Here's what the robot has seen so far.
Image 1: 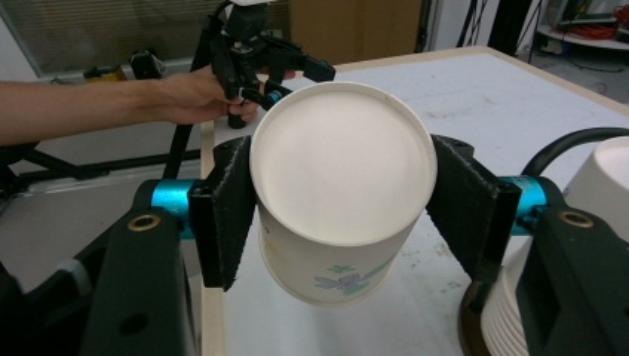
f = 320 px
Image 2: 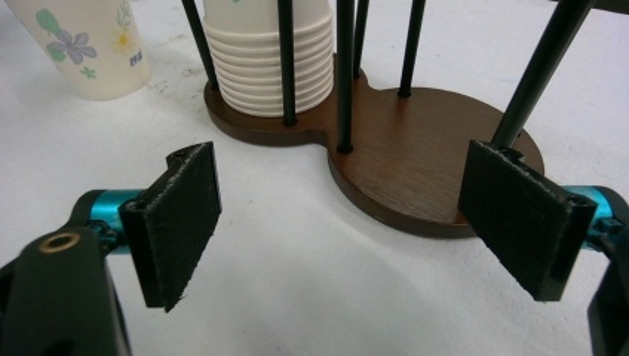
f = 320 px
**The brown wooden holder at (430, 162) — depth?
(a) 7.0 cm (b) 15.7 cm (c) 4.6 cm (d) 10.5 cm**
(b)

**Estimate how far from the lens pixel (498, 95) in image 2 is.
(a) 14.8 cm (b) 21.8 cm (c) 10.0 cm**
(b)

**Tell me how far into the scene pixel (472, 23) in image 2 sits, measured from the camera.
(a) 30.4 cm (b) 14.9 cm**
(a)

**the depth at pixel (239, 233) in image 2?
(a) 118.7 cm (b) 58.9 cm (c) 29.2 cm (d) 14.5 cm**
(d)

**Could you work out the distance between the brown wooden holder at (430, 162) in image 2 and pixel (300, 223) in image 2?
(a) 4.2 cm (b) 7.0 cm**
(b)

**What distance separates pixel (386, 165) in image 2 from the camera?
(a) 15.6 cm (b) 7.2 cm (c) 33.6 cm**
(a)

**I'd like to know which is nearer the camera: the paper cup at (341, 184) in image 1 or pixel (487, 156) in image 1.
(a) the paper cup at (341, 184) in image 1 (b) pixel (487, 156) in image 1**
(a)

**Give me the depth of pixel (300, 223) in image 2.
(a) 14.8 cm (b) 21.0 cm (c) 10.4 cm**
(a)

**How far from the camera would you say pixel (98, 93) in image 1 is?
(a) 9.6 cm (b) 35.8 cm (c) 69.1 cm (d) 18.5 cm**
(b)

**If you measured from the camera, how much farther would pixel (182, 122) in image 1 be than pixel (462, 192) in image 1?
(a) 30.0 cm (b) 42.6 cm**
(a)

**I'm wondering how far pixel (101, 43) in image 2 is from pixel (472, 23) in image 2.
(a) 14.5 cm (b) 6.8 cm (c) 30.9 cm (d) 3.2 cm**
(c)

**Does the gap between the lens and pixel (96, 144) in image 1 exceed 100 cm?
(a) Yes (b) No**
(a)

